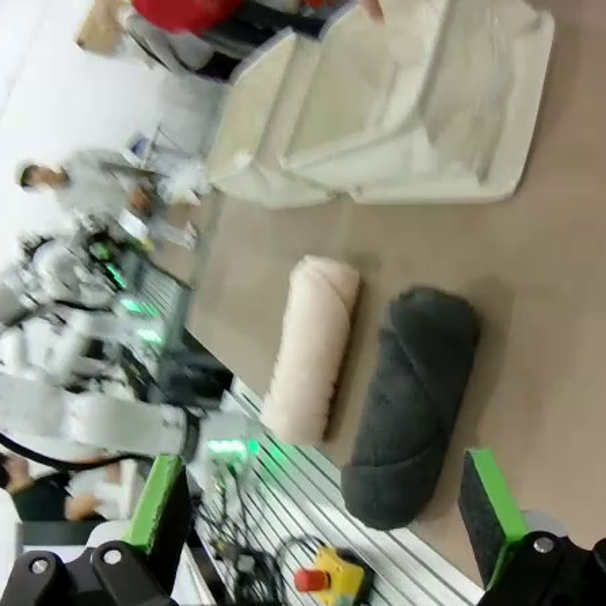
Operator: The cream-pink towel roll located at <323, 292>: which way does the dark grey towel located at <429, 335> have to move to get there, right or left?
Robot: left
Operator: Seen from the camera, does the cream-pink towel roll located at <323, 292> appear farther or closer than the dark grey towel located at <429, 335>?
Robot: farther
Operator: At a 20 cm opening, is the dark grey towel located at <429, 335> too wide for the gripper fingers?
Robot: no
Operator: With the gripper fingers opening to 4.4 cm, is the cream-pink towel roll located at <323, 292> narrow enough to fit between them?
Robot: no
